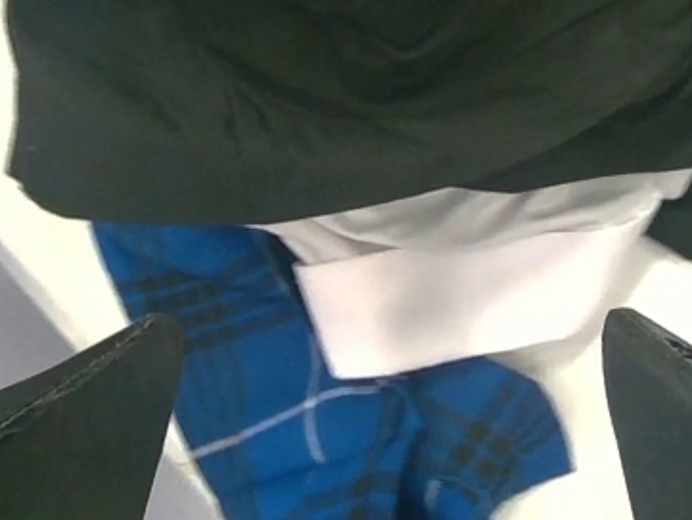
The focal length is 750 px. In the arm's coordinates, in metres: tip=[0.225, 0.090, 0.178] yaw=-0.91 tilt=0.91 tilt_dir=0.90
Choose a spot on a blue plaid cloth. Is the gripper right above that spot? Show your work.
Blue plaid cloth: pixel (386, 469)
Where the gripper would land: (501, 292)
Gap right in the picture ≈ -0.037 m
Gap up in the picture ≈ -0.060 m
Picture right, in the arm's axes = (cos(yaw), sin(yaw)) = (cos(-0.91), sin(-0.91)) = (0.614, -0.790)
Picture up, in the arm's axes = (-sin(yaw), cos(yaw)) = (0.790, 0.614)
Move = gap right × picture right + gap up × picture up = -0.037 × (0.614, -0.790) + (-0.060) × (0.790, 0.614) = (-0.070, -0.008) m
New position = tip + move = (0.225, 0.090) + (-0.070, -0.008) = (0.155, 0.082) m
Distance to move = √((-0.070)² + (-0.008)²) = 0.070 m
Lined up (within 0.02 m)? 0.070 ≥ 0.02, so no
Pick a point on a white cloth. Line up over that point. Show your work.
White cloth: pixel (441, 277)
Where the gripper would land: (501, 292)
Gap right in the picture ≈ -0.021 m
Gap up in the picture ≈ 0.005 m
Picture right, in the arm's axes = (cos(yaw), sin(yaw)) = (cos(-0.91), sin(-0.91)) = (0.614, -0.790)
Picture up, in the arm's axes = (-sin(yaw), cos(yaw)) = (0.790, 0.614)
Move = gap right × picture right + gap up × picture up = -0.021 × (0.614, -0.790) + 0.005 × (0.790, 0.614) = (-0.009, 0.020) m
New position = tip + move = (0.225, 0.090) + (-0.009, 0.020) = (0.216, 0.110) m
Distance to move = √((-0.009)² + 0.020²) = 0.022 m
Lined up before the move (within 0.02 m)? 0.022 ≥ 0.02, so no
